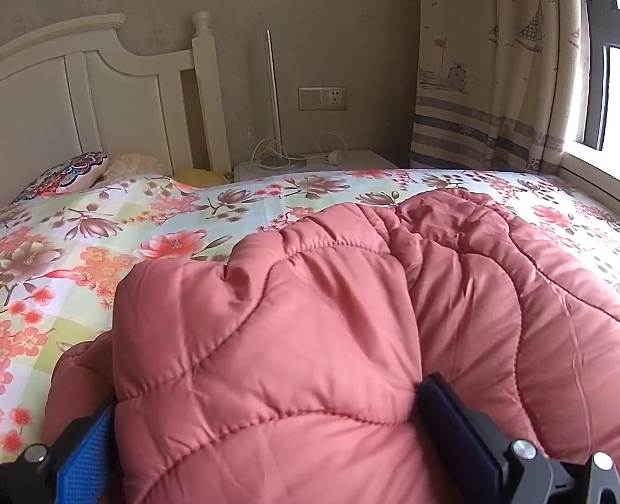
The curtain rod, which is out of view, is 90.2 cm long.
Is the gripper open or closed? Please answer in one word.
Open
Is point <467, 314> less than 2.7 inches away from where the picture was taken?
no
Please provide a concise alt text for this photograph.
A pink quilted item rests in front of a robotic gripper on a bed with floral bedding in a bedroom.
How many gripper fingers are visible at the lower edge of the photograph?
Two fingers
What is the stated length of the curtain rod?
The stated length of the curtain rod is 90.2 cm.
